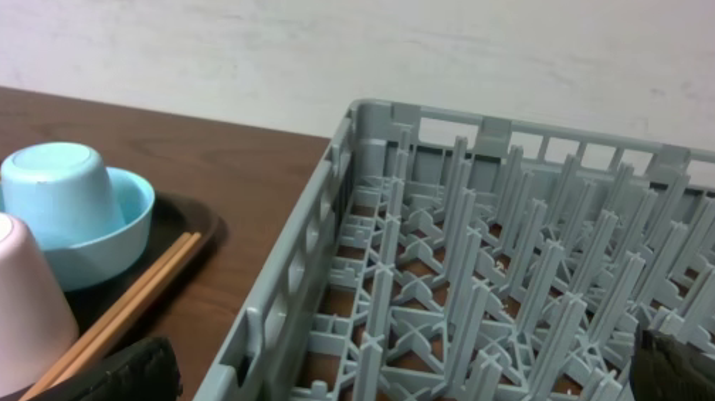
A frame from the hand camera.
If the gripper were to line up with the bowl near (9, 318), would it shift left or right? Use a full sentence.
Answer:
For alignment with the bowl near (9, 318), the direction of travel is left.
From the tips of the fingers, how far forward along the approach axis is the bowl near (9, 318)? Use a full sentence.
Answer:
To be level with the bowl near (9, 318), the gripper must still advance 11.7 centimetres.
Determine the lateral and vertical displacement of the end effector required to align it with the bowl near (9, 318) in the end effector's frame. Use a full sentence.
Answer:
It's 20.0 centimetres to the left and 8.0 centimetres down in the gripper's frame.
